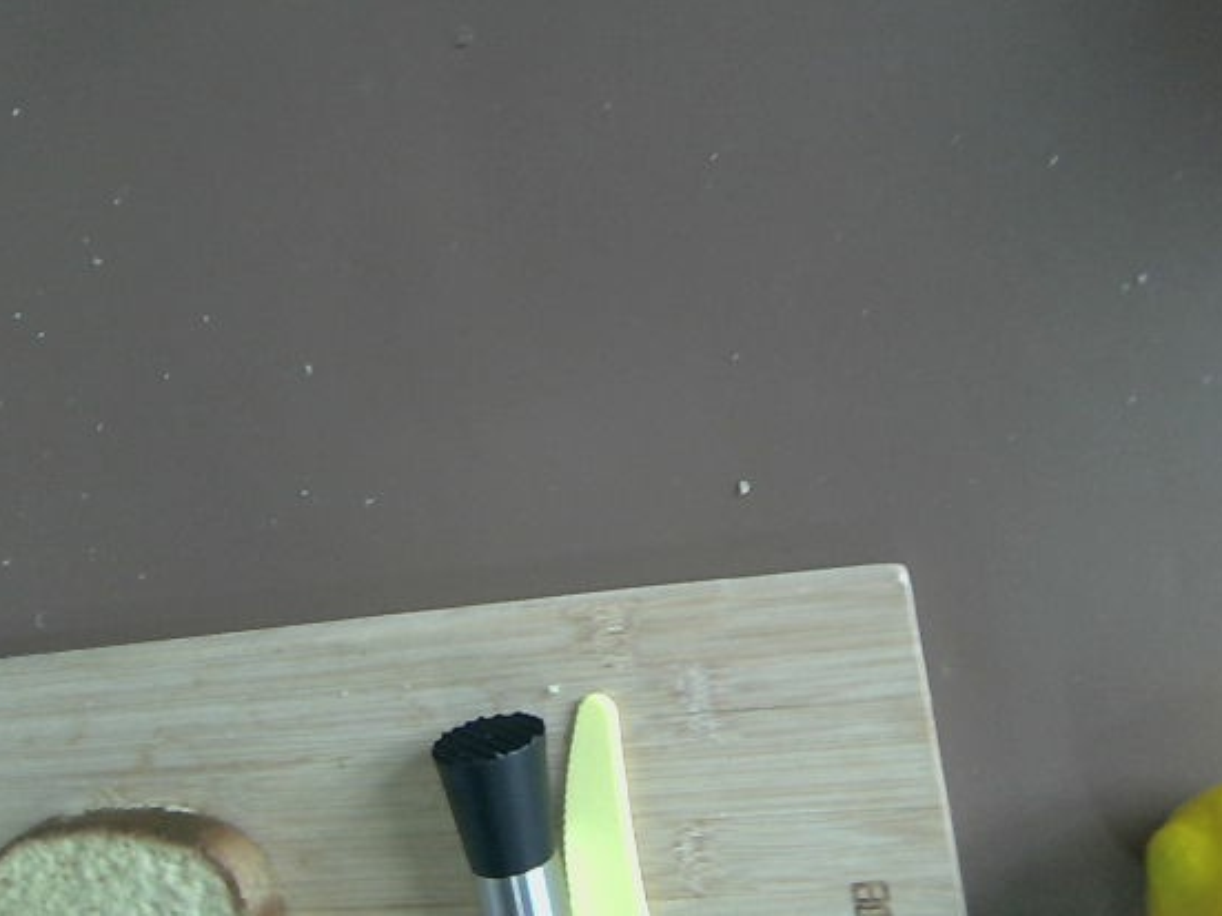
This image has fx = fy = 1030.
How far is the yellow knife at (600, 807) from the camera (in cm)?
29.2
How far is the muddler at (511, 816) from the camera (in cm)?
27.3
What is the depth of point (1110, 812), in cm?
28.0
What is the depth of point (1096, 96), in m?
0.269
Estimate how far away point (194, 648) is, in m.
0.317
